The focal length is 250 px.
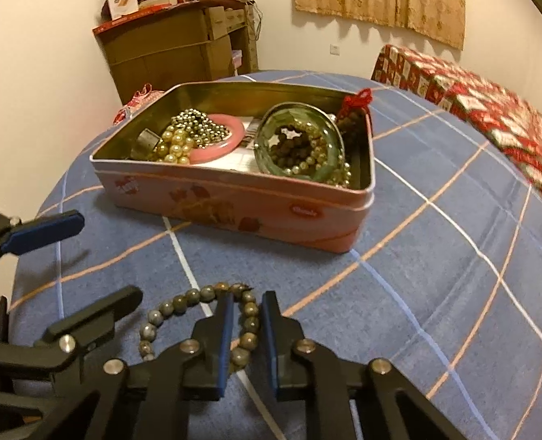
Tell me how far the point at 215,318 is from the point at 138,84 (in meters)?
1.400

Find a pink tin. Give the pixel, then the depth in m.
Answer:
(251,207), 0.140 m

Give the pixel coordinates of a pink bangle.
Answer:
[226, 142]

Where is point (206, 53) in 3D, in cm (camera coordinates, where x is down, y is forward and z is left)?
(-76.9, 92.2, 26.5)

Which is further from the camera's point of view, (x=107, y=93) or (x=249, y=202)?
(x=107, y=93)

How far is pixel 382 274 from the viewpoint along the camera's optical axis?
138 millimetres

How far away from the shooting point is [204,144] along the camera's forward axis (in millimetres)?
219

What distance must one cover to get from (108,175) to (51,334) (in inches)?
4.97

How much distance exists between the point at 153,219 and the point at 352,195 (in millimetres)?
138

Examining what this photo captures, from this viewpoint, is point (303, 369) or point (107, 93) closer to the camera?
point (303, 369)

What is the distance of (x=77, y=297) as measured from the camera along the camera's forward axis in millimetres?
120

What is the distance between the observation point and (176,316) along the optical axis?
0.401 ft

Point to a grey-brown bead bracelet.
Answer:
[186, 304]

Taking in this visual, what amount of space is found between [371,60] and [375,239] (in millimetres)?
2341

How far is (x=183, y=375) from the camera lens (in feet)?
0.205

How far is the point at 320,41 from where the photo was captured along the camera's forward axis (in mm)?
1734

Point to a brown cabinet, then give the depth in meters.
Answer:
(178, 45), 0.887 meters

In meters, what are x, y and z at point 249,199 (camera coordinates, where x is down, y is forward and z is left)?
(-0.011, 0.136, 0.011)

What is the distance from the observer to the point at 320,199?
12.2 centimetres

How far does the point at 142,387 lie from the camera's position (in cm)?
5.6

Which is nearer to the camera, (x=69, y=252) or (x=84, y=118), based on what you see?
(x=69, y=252)

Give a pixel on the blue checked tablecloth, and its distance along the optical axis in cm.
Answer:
(433, 284), 13.1 cm
